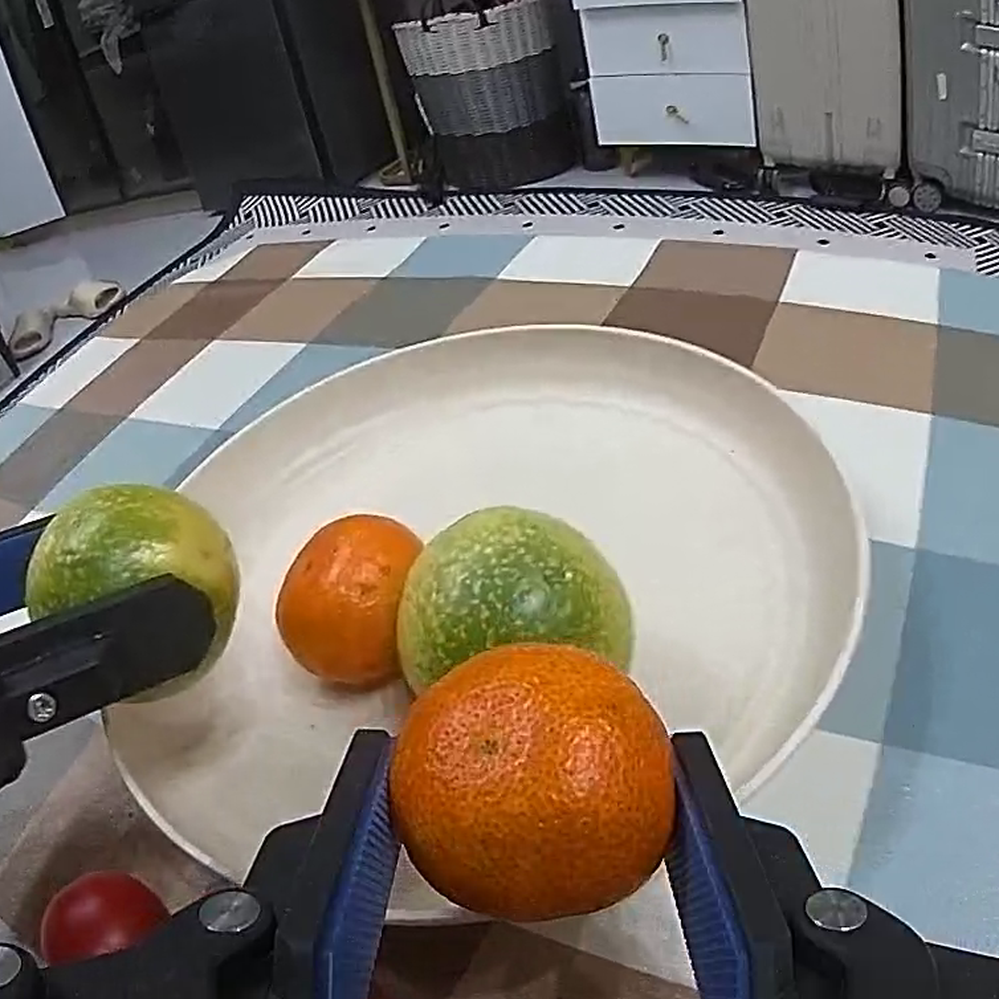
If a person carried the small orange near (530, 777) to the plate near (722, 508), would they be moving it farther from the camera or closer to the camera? Farther
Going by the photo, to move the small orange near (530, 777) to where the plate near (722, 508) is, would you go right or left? Right
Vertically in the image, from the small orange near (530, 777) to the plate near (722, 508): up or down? Up
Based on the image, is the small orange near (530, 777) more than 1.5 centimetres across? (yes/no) Yes
